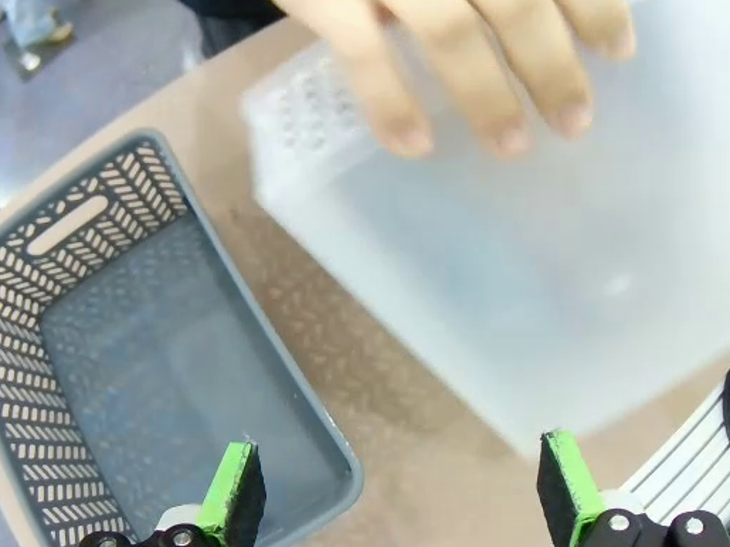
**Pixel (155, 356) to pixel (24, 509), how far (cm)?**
Taking depth into account, pixel (155, 356) and pixel (24, 509) are 18.3 cm apart.

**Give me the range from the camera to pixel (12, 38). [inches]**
The estimated depth of pixel (12, 38) from the camera is 66.5 in.

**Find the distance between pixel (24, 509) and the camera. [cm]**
Looking through the camera, pixel (24, 509) is about 27.2 cm away.

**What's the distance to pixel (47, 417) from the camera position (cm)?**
In camera coordinates, pixel (47, 417) has a depth of 36.2 cm.

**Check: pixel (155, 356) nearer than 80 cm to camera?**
yes

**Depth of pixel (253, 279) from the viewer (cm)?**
The z-distance from the camera to pixel (253, 279) is 44.7 cm.

